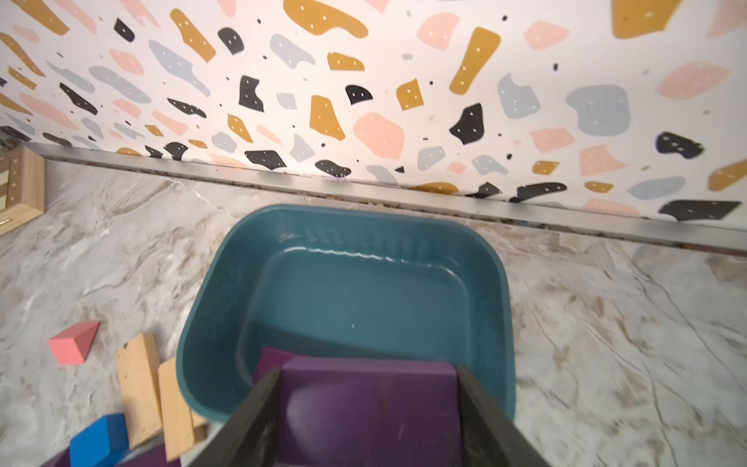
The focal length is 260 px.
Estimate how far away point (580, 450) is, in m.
0.20
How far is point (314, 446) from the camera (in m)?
0.09
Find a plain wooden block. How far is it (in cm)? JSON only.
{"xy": [136, 355], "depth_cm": 25.5}
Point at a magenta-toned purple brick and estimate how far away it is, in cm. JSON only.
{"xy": [273, 357], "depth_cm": 23.7}
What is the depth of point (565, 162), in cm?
26.2
